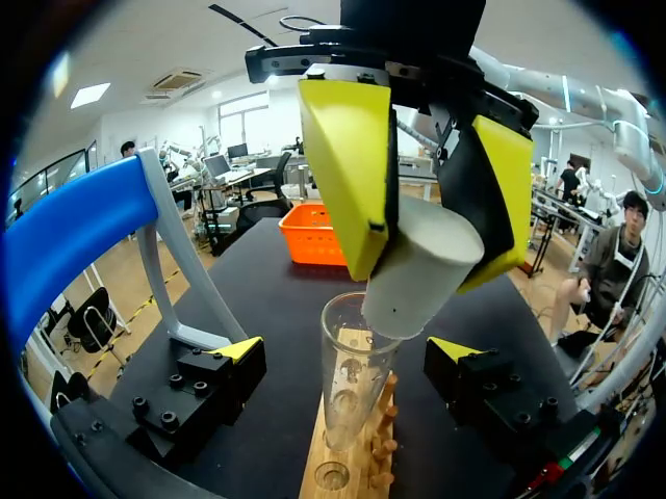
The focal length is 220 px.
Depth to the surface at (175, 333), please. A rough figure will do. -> Approx. 26cm.
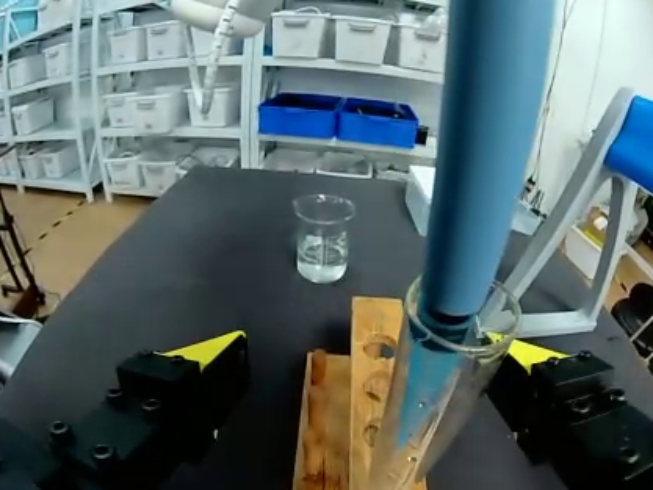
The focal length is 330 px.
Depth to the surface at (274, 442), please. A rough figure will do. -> Approx. 21cm.
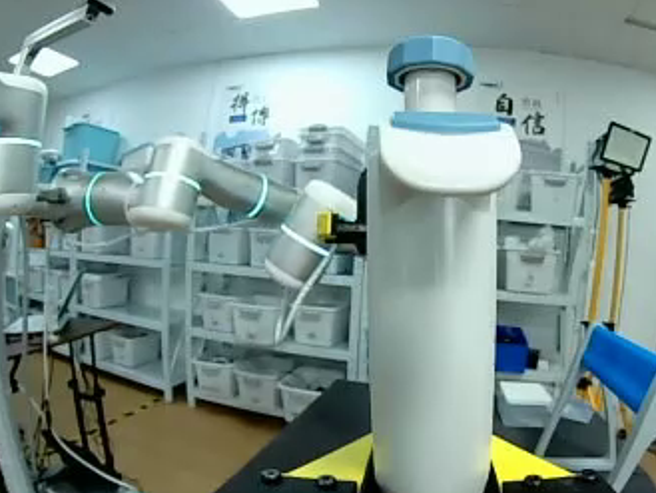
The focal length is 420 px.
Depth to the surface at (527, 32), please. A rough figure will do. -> Approx. 228cm.
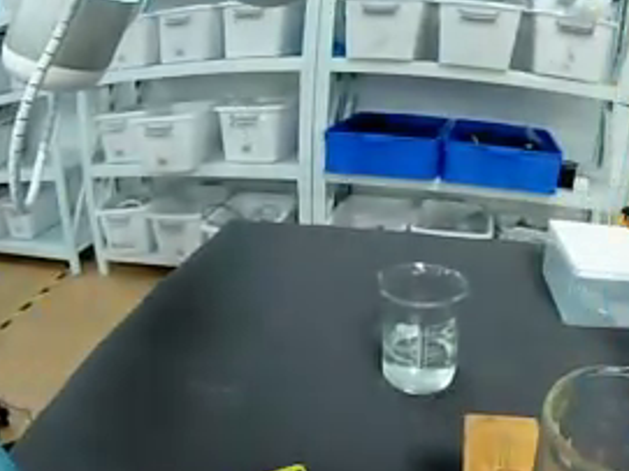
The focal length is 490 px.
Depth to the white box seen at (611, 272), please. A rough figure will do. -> Approx. 39cm.
